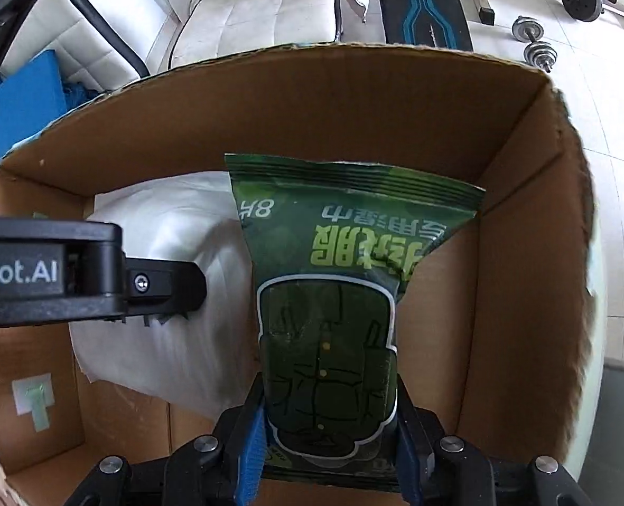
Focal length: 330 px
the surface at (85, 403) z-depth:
8.4 inches
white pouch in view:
yes
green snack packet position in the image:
(329, 309)
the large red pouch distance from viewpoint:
not in view
